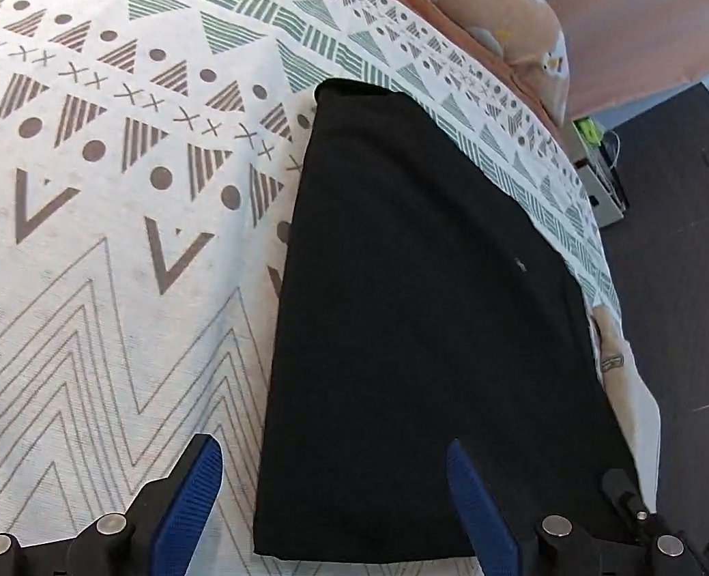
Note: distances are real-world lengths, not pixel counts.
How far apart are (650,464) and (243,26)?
857 millimetres

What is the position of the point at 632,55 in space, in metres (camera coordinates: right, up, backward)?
(1.154, 0.990, -1.254)

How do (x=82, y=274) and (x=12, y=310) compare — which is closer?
(x=12, y=310)

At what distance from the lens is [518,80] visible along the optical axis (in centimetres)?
90.9

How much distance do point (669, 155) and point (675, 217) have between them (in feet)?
1.074

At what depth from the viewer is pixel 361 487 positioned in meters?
0.191

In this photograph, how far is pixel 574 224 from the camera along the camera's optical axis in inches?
27.81

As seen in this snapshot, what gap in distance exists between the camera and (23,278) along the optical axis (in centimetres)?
14.8

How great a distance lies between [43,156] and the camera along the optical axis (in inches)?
6.83

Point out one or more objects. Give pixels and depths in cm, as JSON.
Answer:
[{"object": "black garment", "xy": [424, 321], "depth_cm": 25.6}]

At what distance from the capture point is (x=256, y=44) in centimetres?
33.3

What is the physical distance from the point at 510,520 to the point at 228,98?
1.006 ft

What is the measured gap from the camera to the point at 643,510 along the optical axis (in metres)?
0.188

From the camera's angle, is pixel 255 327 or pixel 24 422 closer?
pixel 24 422

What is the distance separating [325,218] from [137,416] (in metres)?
0.156

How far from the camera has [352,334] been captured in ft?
0.743

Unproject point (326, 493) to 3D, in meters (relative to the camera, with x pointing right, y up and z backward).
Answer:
(-0.012, -0.097, -0.182)

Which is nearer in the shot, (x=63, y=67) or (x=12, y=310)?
(x=12, y=310)
